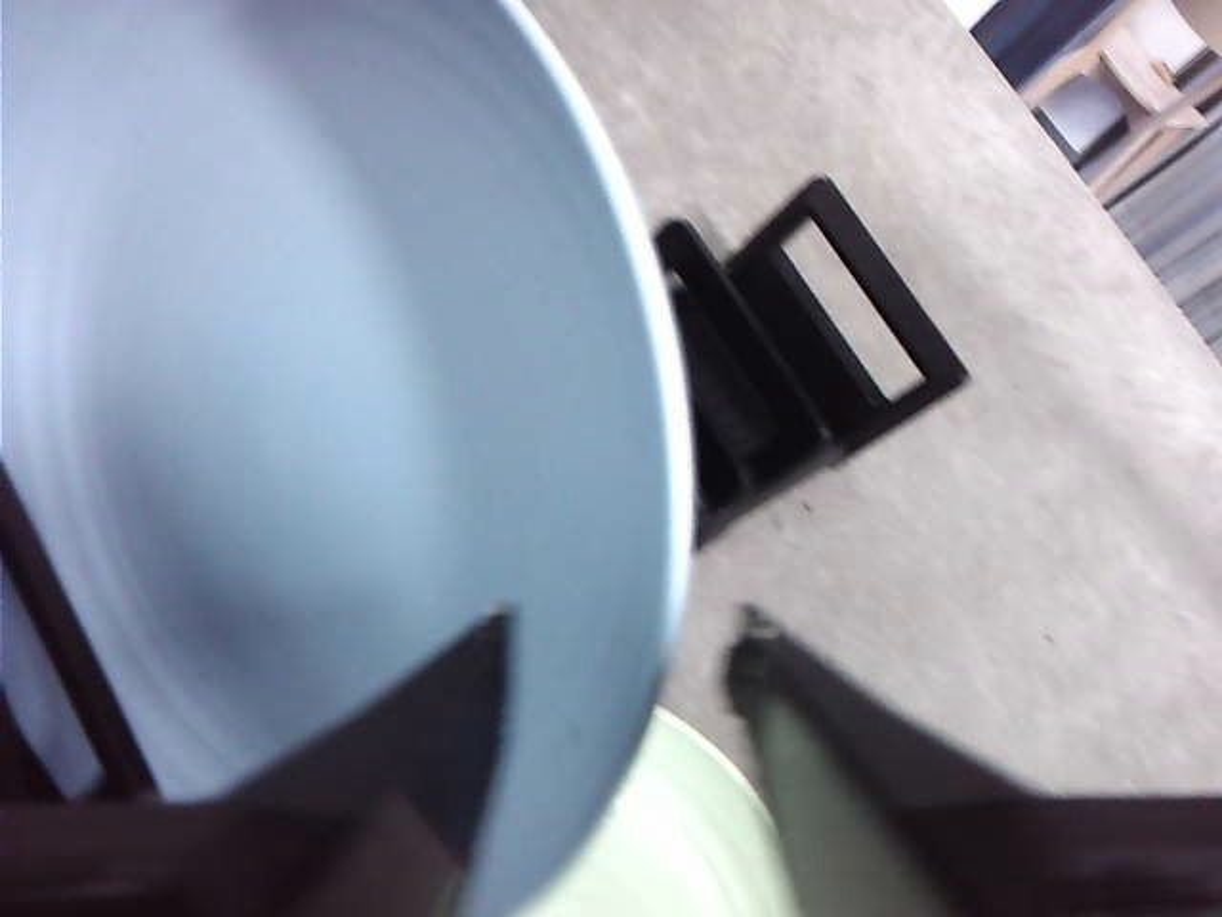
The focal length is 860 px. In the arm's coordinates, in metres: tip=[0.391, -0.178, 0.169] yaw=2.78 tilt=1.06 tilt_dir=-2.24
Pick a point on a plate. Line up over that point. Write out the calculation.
Plate: at (346, 377)
Spot straight below the gripper: (624, 634)
Error right in the image ≈ -0.045 m
Error up in the image ≈ 0.058 m
Image right, in the arm's axes = (cos(yaw), sin(yaw)) = (cos(2.78), sin(2.78)) = (-0.935, 0.354)
Image up, in the arm's axes = (-sin(yaw), cos(yaw)) = (-0.354, -0.935)
Move = error right × image right + error up × image up = -0.045 × (-0.935, 0.354) + 0.058 × (-0.354, -0.935) = (0.022, -0.070) m
Target = tip + move = (0.391, -0.178) + (0.022, -0.070) = (0.413, -0.248) m
Distance to move = √(0.022² + (-0.070)²) = 0.073 m
Lined up before moving (within 0.02 m)? 0.073 ≥ 0.02, so no
